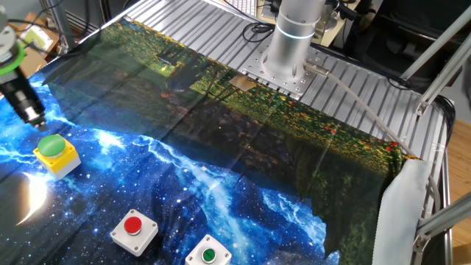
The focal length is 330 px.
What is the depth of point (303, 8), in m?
0.942
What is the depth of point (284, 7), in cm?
98.1
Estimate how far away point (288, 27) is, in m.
1.004
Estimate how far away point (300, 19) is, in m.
0.970
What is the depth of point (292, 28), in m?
1.000
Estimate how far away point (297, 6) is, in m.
0.945
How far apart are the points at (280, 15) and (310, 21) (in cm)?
9.9
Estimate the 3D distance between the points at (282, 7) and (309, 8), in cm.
9.0
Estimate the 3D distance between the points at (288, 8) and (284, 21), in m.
0.046
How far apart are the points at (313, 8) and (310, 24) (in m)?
0.056
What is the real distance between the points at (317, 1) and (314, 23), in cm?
7.9
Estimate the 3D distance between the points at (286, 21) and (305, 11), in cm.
6.9
